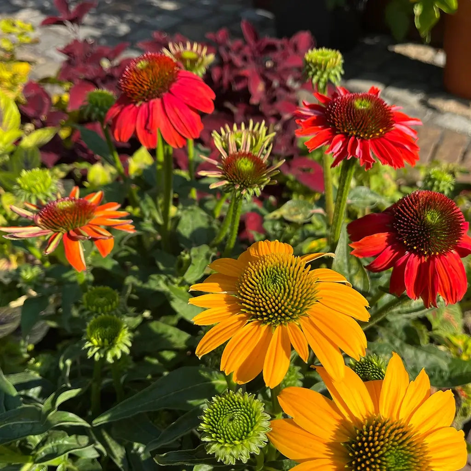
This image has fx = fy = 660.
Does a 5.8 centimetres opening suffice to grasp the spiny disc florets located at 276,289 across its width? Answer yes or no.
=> yes
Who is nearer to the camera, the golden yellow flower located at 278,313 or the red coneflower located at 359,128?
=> The golden yellow flower, I think.
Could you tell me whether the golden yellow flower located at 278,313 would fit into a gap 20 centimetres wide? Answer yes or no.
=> yes
